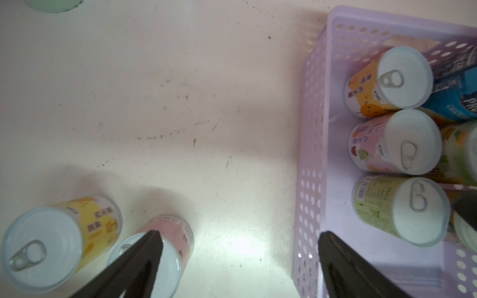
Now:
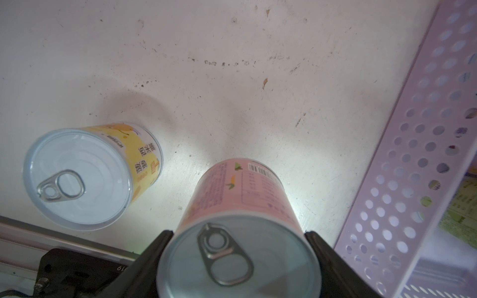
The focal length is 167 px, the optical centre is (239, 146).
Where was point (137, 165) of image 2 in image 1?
[89, 226]
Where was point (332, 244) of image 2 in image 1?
[290, 269]
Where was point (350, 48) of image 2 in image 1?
[251, 104]
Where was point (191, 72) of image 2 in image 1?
[138, 147]
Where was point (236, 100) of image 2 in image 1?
[175, 159]
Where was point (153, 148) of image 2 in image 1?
[110, 211]
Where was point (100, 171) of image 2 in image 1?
[58, 236]
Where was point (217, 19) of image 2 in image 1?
[152, 109]
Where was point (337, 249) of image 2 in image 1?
[294, 272]
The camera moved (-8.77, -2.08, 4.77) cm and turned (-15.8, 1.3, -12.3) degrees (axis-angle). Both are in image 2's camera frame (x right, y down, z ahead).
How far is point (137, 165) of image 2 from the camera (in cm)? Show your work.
In image 1: (89, 226)
Lens distortion: small
Corrected for the turn = (89, 226) rotated by (15.8, -1.3, 12.3) degrees = (83, 145)
Parallax in x = 83 − 137 = -54 px
Pixels from centre = 83 − 239 = -156 px
Depth = (focal length × move right − pixels from centre × move ahead) / parallax = (167 × (-8.77) − (-156) × 4.77) / (-54) = (-1464.59 − (-744.12)) / (-54) = -720.47 / (-54) = 13.3 cm
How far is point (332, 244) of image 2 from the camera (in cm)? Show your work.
In image 1: (290, 269)
Lens distortion: small, but non-square pixels can throw off triangulation
Depth by eye ≈ 22.4 cm
